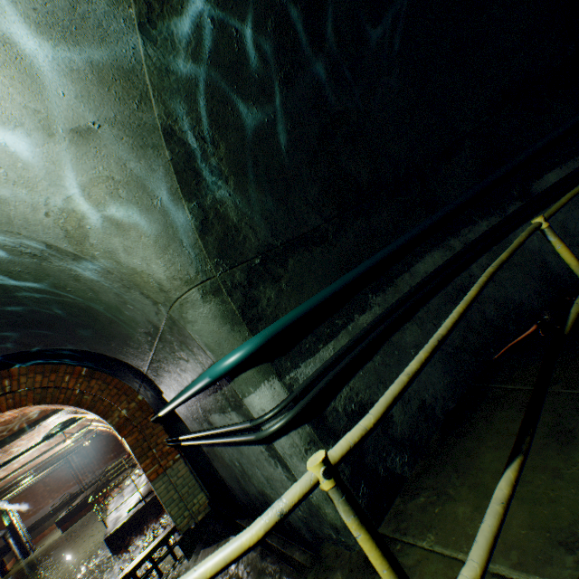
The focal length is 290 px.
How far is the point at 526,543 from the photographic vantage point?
1.48 m

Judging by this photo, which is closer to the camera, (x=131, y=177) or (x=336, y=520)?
(x=131, y=177)

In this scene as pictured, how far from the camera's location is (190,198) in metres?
2.17

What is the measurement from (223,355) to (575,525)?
2.16 meters

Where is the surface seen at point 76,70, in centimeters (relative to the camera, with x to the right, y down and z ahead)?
(-117, -120, 158)

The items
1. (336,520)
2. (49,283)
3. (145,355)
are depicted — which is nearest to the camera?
(336,520)

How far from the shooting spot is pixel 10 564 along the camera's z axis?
2731 cm

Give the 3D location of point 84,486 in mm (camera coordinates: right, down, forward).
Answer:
(-21312, 20465, 30109)

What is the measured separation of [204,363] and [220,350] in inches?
14.0

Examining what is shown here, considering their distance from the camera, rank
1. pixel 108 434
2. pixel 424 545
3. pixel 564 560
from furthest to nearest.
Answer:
pixel 108 434 > pixel 424 545 > pixel 564 560

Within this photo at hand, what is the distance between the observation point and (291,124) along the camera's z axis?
266 centimetres

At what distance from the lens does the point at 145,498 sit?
11742mm

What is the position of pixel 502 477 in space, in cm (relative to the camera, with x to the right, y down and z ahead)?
(75, 66, 102)

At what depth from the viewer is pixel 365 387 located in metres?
2.58

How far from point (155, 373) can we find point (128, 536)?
11.0m

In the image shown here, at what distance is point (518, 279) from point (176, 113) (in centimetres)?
396

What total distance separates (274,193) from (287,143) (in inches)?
18.8

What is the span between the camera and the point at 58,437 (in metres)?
15.6

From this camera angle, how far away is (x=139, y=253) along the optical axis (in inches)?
81.2

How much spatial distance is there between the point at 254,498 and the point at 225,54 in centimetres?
432

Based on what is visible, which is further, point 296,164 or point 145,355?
point 145,355

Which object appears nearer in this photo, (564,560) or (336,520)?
(564,560)

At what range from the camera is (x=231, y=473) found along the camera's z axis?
367 cm
